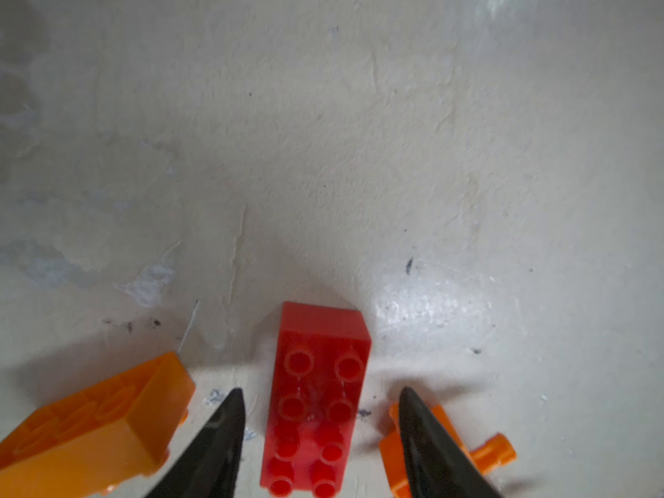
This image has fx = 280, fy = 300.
I want to know how far point column 76, row 136 is from the camera.
87 millimeters

What's the distance from my viewpoint to point column 319, row 273?
106 millimeters

Camera distance of point column 7, row 188?
90 millimeters

What's the range from the camera to point column 124, row 236?
97 millimeters

